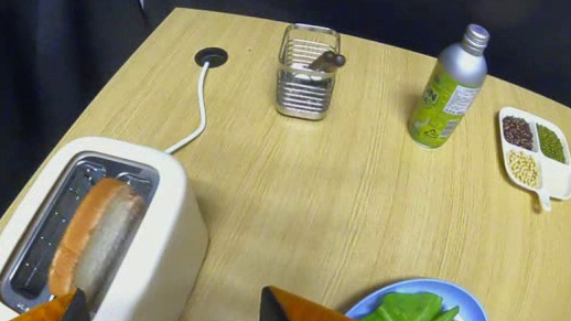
1. what is distance of the silver bottle at pixel x=448, y=91 to the camera
Measure in cm. No need to be exact. Answer in a sentence.
The estimated depth of the silver bottle at pixel x=448, y=91 from the camera is 40 centimeters.
2. How much depth separates the white toaster at pixel x=148, y=256 from the wooden table at pixel x=297, y=223 (cm)? No need to be exact. Answer in a sentence.
In this image, the wooden table at pixel x=297, y=223 is behind the white toaster at pixel x=148, y=256 by roughly 21 centimeters.
3. What's the z-distance of the leafy greens at pixel x=412, y=317 from the camera (cm)? No need to be exact. Answer in a sentence.
The leafy greens at pixel x=412, y=317 appear at a camera distance of 33 centimeters.
4. What distance is there between the leafy greens at pixel x=412, y=317 and the silver bottle at pixel x=448, y=91 (cm)? No need to be exact. Answer in a sentence.
The 3D distance between the leafy greens at pixel x=412, y=317 and the silver bottle at pixel x=448, y=91 comes to 29 centimeters.
5. How much distance separates the camera from pixel x=264, y=234 (cm)? No need to be exact. Answer in a sentence.
The picture puts pixel x=264, y=234 at a depth of 41 centimeters.
6. Can you estimate how far the white toaster at pixel x=148, y=256 is from pixel x=365, y=277 (cm)? No need to be exact. Answer in a sentence.
The 3D distance between pixel x=365, y=277 and the white toaster at pixel x=148, y=256 comes to 26 centimeters.
